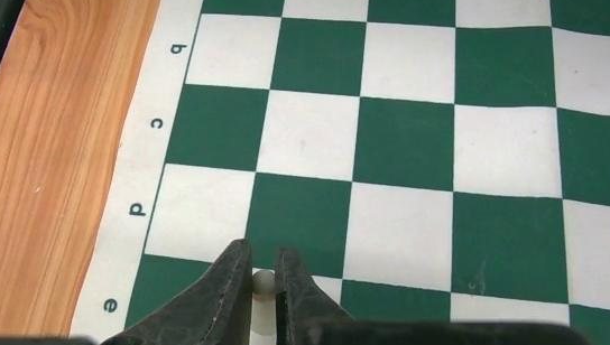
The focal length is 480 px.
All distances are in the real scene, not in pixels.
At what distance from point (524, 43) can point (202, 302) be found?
0.17 meters

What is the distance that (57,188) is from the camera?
0.19 m

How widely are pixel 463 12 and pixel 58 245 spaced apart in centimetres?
19.1

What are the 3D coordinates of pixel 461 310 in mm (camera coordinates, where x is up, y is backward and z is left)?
(-47, -162, -52)

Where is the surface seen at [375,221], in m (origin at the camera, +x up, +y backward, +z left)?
(-0.018, -0.176, -0.025)

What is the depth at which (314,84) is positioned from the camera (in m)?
0.20

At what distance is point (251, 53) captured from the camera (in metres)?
0.21

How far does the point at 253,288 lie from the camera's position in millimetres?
167

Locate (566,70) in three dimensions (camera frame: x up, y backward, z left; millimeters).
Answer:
(40, -196, -103)

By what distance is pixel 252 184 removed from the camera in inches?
7.25

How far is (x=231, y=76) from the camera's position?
0.20m

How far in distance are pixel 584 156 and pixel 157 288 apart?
0.538ft

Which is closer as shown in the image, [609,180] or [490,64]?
[609,180]

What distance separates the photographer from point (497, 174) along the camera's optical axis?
0.592ft

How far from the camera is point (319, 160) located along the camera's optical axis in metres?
0.19

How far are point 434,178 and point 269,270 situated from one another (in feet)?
0.23

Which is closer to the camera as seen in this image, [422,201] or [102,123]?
[422,201]

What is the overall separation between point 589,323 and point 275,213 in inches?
4.39

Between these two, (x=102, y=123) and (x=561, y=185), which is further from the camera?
(x=102, y=123)

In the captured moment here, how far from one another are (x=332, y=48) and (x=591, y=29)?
0.10 m

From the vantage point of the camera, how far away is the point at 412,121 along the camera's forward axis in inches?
7.53
